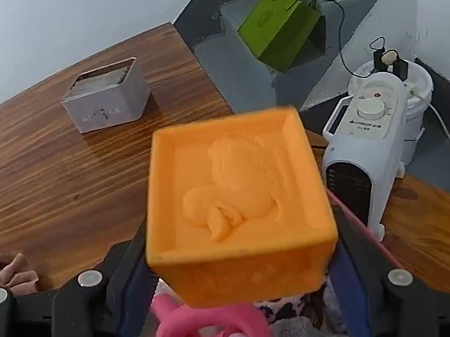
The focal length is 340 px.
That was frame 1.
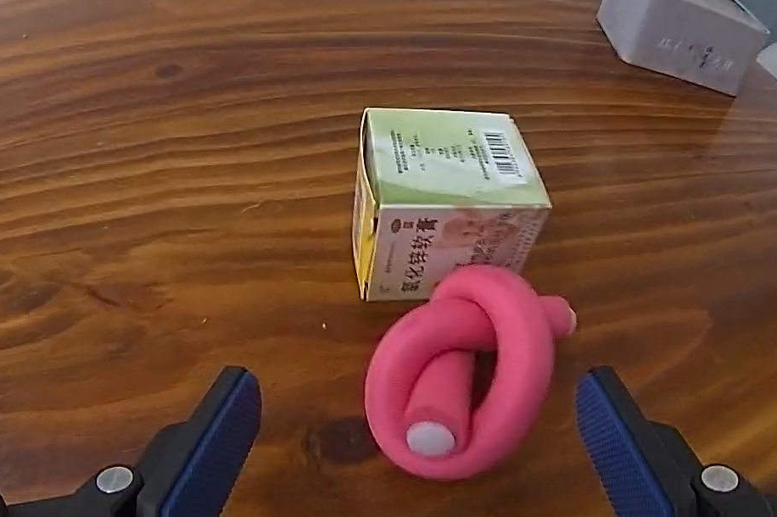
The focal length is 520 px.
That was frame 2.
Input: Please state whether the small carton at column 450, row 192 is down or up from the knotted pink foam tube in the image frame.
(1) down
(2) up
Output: 2
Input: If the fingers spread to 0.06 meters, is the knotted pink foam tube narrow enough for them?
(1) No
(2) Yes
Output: 2
